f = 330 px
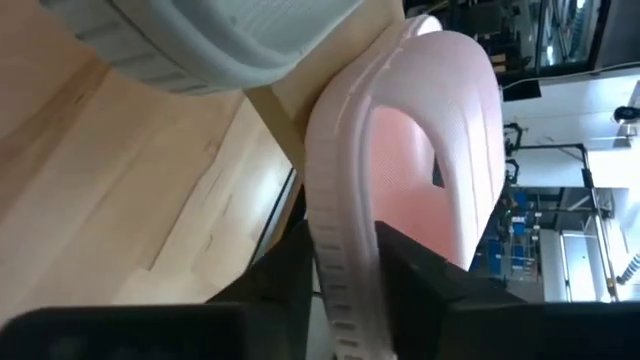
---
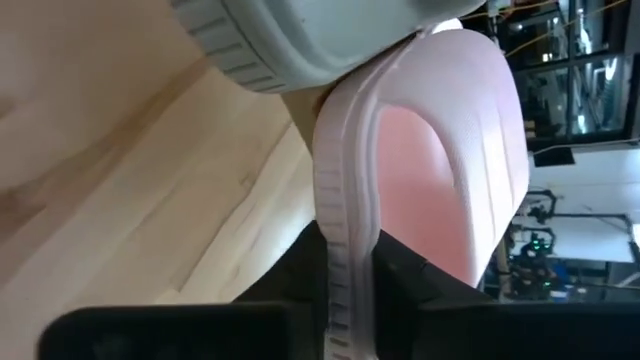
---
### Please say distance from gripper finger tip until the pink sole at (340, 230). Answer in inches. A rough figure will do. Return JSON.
{"estimate_in": 1}

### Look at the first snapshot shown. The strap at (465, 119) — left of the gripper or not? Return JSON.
{"estimate": false}

